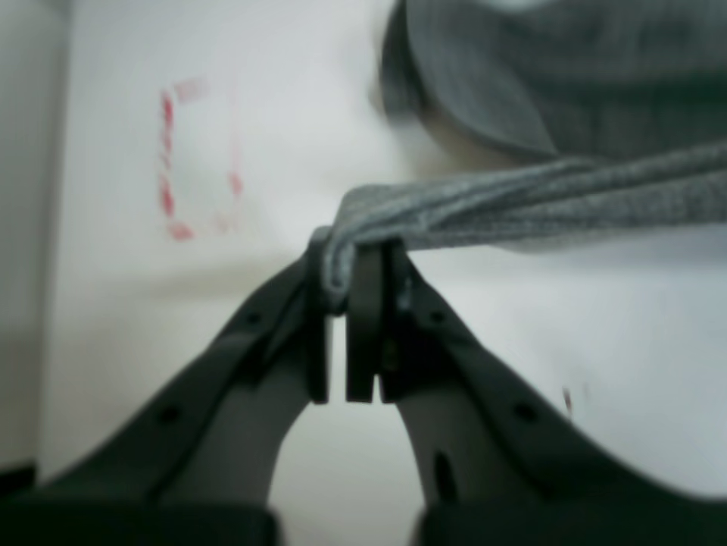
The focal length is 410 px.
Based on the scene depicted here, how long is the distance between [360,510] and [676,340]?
0.698ft

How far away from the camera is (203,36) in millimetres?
425

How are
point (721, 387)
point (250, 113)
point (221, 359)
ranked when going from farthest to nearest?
point (250, 113), point (721, 387), point (221, 359)

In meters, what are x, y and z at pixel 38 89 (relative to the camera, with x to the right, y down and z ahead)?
(-0.413, -0.233, 0.507)

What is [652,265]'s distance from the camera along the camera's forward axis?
0.24 metres

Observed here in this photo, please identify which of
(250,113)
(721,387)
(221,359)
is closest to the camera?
(221,359)

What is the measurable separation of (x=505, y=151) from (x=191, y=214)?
276 mm

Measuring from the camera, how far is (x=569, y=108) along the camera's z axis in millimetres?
270

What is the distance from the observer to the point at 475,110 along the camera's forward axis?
0.922 ft

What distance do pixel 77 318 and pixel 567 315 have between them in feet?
1.47

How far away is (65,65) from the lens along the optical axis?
1.752 feet

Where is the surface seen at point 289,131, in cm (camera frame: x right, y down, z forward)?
(-6.4, -12.2, 35.6)

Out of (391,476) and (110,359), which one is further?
(110,359)

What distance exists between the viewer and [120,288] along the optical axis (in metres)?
0.40

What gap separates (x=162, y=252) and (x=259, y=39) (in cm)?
22.4

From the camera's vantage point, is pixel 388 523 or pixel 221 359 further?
pixel 388 523

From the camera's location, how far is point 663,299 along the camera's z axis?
23.5cm

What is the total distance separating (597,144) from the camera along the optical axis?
0.26m

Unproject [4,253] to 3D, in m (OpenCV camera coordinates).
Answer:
(-0.423, -0.023, 0.468)

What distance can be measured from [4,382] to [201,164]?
356 millimetres

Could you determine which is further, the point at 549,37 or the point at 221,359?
the point at 549,37

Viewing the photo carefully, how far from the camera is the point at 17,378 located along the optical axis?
1.547ft

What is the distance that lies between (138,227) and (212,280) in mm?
119
